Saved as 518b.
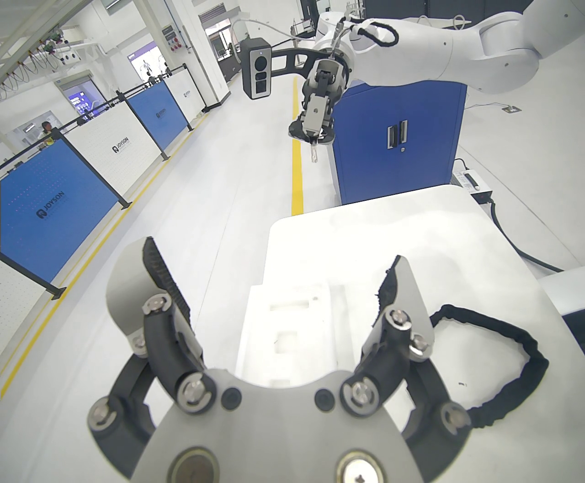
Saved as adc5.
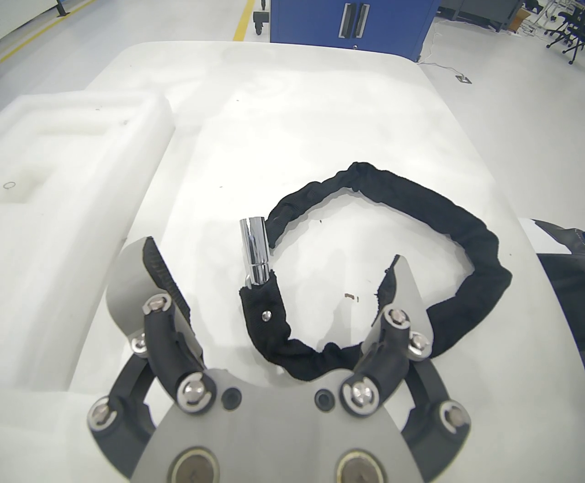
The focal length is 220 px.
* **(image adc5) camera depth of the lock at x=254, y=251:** 15 centimeters
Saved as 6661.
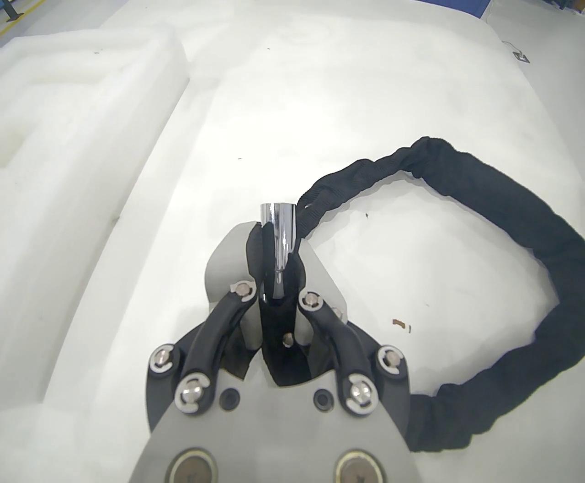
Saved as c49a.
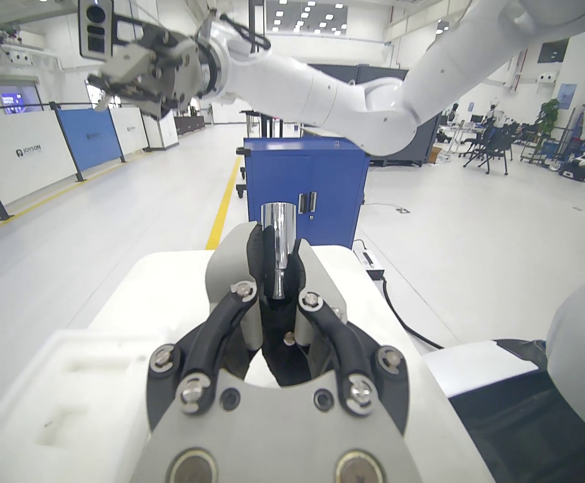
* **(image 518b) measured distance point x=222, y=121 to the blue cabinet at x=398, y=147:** 433 centimeters
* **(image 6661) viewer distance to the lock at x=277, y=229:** 11 centimeters
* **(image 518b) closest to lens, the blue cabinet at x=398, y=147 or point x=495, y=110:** The blue cabinet at x=398, y=147
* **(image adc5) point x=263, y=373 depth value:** 15 centimeters
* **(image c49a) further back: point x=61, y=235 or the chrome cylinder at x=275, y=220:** Point x=61, y=235
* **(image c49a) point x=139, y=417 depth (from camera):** 25 centimeters
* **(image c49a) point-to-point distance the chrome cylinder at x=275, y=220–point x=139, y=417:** 31 centimeters
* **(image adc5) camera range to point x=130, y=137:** 20 centimeters
